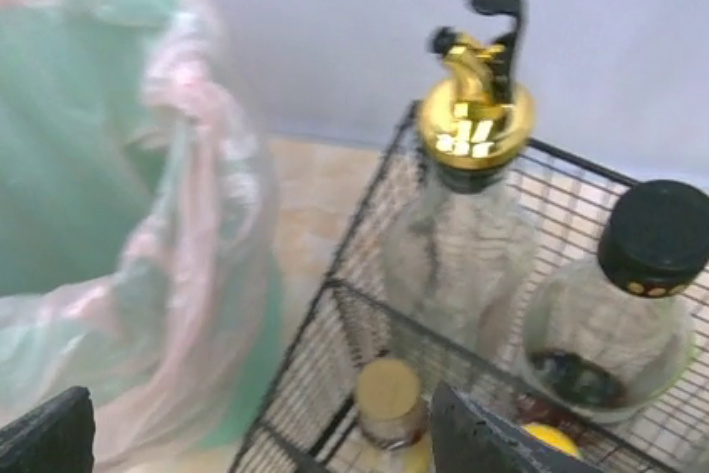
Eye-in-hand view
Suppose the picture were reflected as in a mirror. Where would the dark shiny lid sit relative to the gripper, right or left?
left
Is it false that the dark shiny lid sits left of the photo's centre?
yes
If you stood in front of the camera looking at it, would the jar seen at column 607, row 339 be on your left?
yes
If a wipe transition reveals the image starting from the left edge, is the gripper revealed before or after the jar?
before
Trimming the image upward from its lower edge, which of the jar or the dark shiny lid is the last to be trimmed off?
the dark shiny lid
